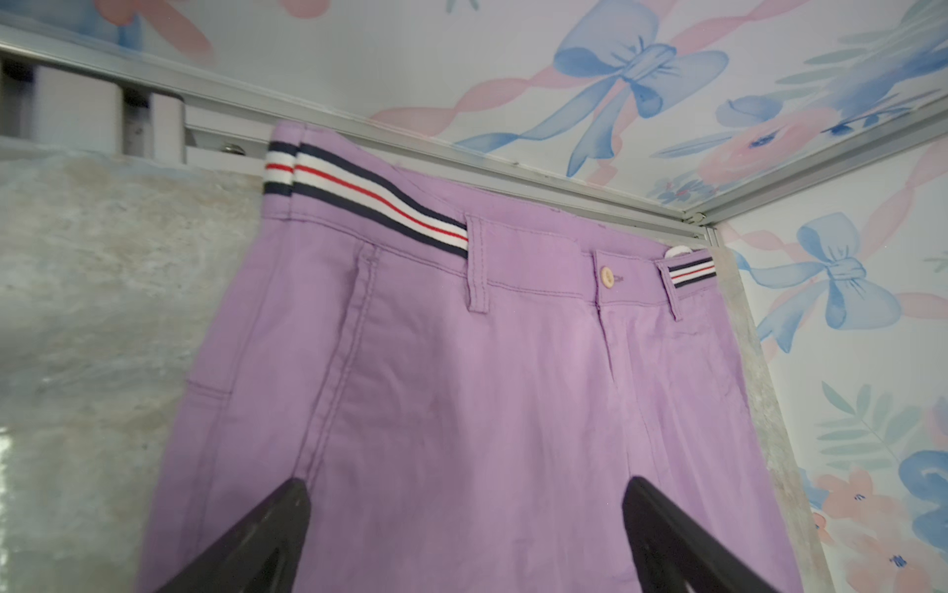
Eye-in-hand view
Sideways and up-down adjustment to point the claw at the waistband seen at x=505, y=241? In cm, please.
right by 2 / up by 3

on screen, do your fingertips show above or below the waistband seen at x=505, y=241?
below

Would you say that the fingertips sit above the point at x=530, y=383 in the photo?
no

